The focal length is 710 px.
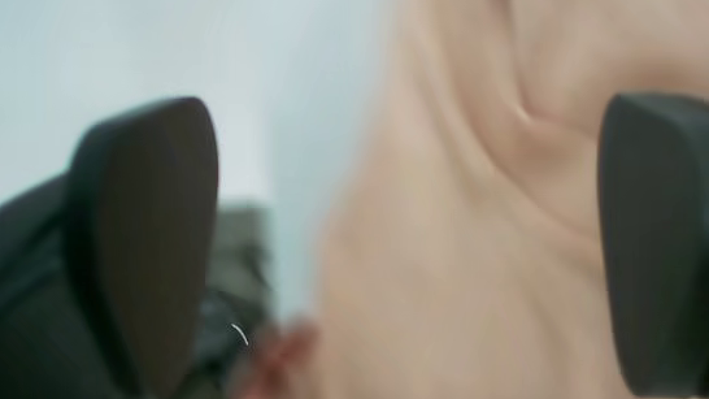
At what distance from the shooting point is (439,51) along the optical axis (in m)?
0.228

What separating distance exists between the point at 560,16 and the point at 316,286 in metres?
0.126

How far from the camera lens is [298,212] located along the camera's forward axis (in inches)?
10.20

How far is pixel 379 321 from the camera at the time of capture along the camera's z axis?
0.249 metres

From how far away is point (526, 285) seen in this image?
0.726ft

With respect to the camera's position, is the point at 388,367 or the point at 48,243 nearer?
the point at 48,243

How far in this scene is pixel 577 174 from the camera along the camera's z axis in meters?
0.207

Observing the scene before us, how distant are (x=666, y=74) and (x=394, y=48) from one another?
0.289 ft

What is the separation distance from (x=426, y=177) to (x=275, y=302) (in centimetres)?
7.6

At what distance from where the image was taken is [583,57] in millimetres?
205

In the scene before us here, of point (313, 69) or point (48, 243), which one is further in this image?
point (313, 69)

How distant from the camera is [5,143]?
0.363m

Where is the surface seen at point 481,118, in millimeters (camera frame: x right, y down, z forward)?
(41, -26, 223)

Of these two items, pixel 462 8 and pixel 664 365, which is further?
pixel 462 8

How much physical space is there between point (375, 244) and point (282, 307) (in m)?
0.046

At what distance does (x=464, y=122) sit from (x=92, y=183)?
0.158 m

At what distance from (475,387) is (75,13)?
0.274 meters

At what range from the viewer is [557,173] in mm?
213

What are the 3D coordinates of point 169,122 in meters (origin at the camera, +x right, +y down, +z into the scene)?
(-0.025, -0.011, 0.099)

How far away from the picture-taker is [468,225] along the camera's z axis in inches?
9.04

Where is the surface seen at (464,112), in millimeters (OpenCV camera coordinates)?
(36, -28, 226)
